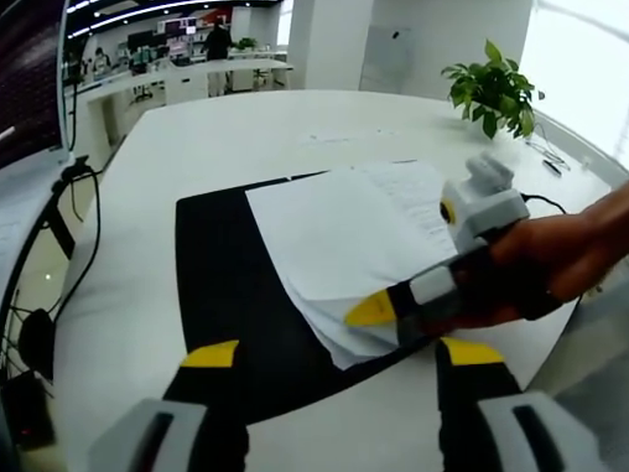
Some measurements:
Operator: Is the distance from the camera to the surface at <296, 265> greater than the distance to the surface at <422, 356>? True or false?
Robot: true
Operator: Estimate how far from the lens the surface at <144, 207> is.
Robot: 34.5 centimetres
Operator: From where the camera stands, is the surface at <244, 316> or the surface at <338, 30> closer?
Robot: the surface at <244, 316>
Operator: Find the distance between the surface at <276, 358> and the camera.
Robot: 20.4 centimetres
